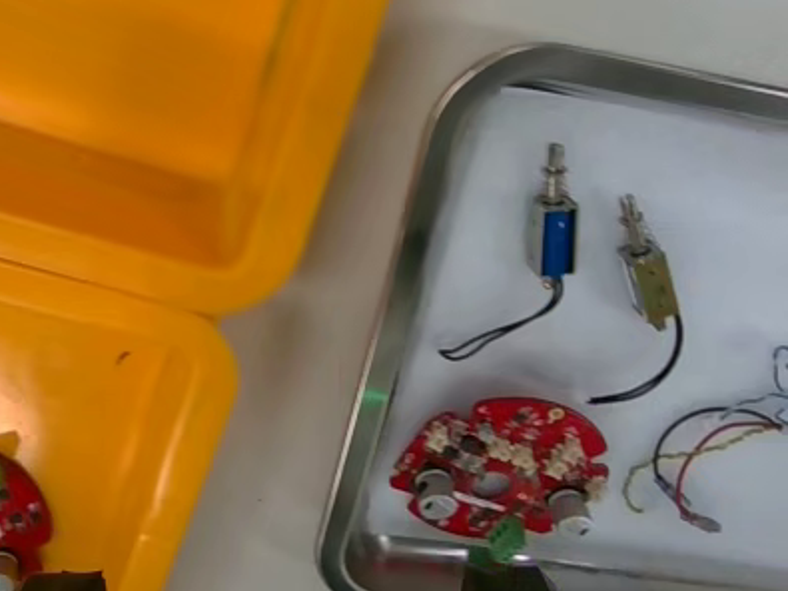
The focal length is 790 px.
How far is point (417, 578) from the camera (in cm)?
36.0
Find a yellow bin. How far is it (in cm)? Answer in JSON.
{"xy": [40, 120], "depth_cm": 28.8}
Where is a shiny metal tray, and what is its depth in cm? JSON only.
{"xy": [368, 570], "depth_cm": 35.3}
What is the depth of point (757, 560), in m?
0.387
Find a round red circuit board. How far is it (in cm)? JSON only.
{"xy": [477, 472], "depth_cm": 34.5}
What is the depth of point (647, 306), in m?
0.308
